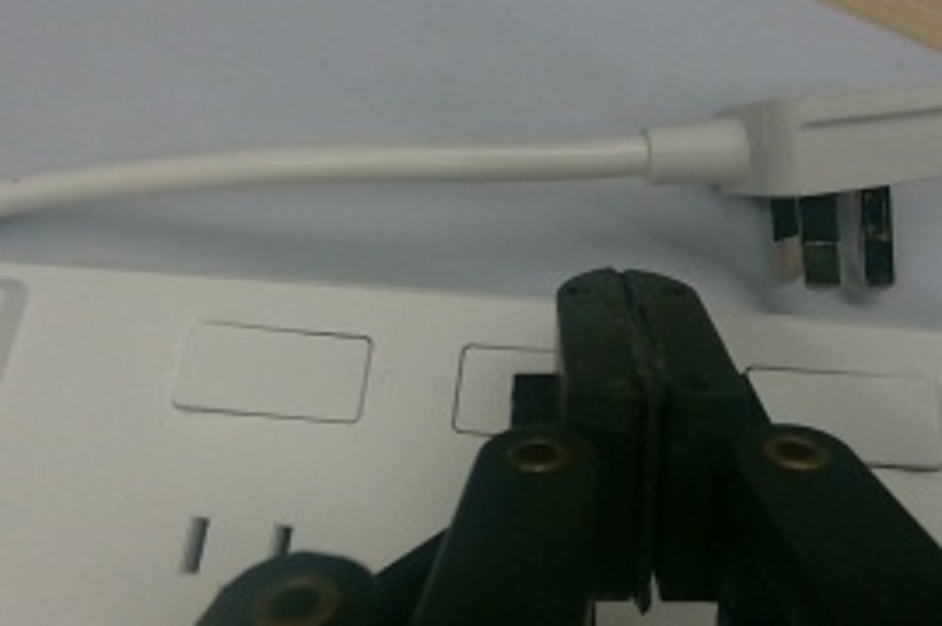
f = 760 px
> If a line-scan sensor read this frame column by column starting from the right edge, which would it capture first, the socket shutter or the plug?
The plug
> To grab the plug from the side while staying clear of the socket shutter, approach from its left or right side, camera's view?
Right
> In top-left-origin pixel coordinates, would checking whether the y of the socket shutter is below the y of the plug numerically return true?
No
